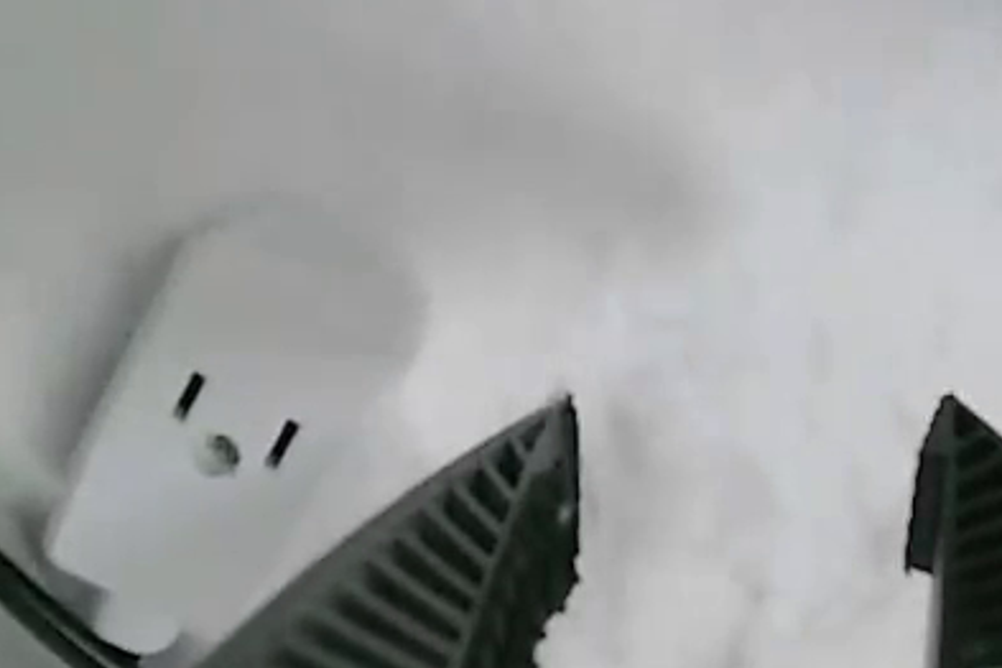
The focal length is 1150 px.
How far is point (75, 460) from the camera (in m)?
0.14
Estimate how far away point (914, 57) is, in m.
0.14
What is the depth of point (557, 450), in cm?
11.7
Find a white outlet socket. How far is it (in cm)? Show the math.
Position in the image: (228, 409)
Edge pixels: (120, 643), (338, 225)
Apparent size = √((338 − 120)² + (643 − 225)²) = 471 px
Actual size ≈ 5.7 cm
Distance = focal length × actual size / apparent size = 1150 × 5.7 / 471 = 13.9 cm
